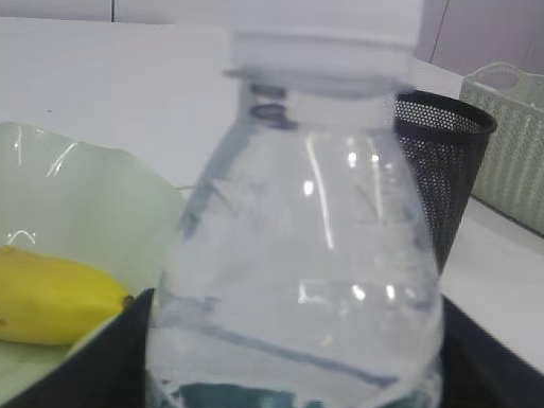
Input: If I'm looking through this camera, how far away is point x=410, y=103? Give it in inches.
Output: 13.6 inches, roughly.
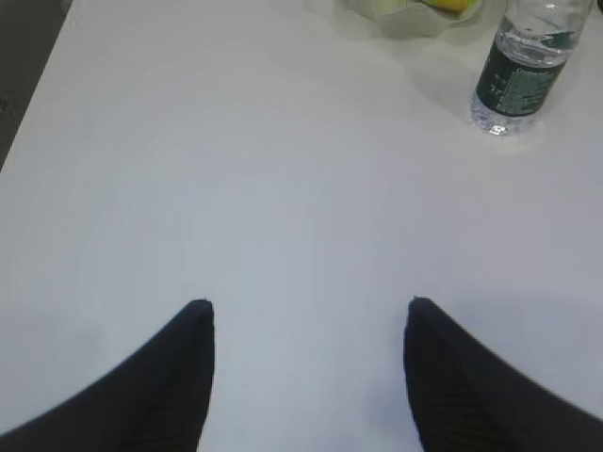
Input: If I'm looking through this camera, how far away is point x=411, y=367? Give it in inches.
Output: 4.5 inches, roughly.
